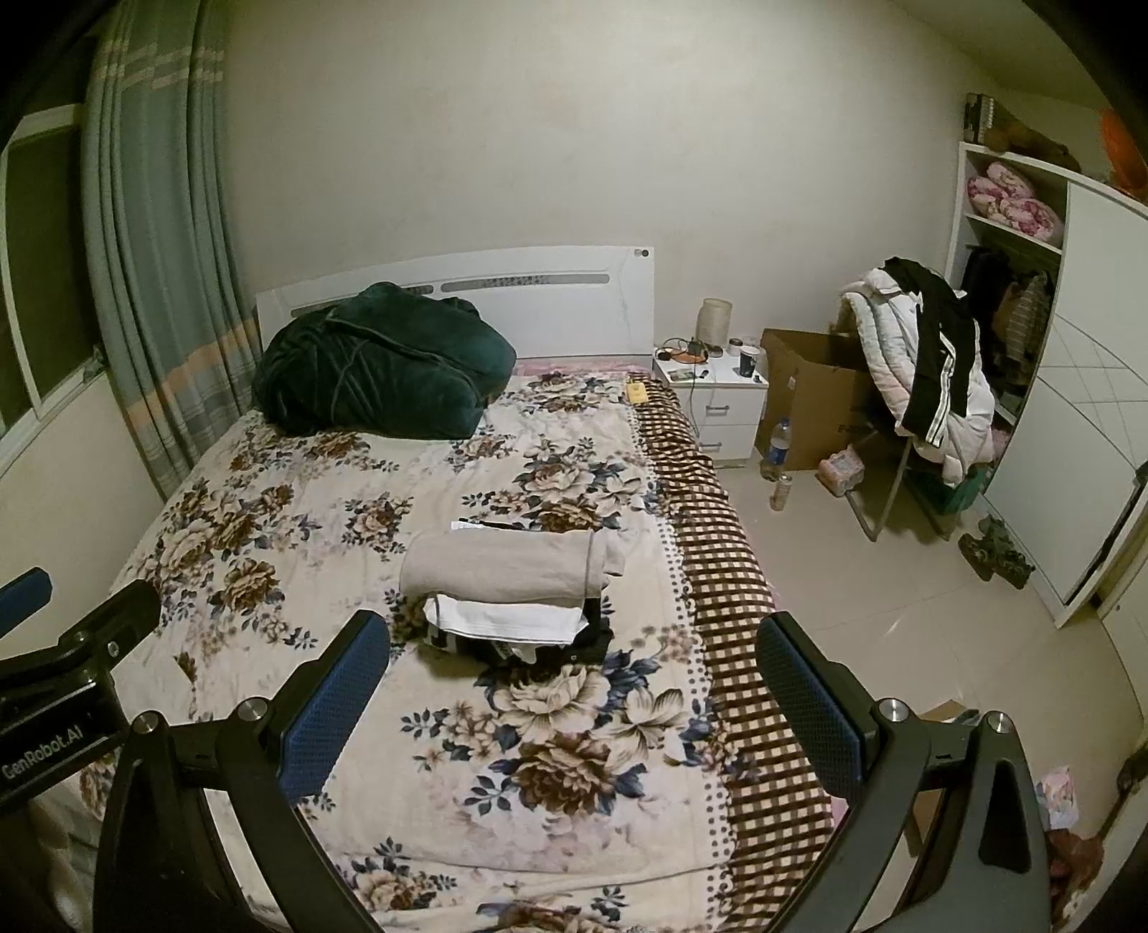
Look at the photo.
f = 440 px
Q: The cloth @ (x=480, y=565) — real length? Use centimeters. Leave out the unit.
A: 37.1
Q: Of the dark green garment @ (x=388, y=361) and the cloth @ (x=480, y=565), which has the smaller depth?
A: cloth
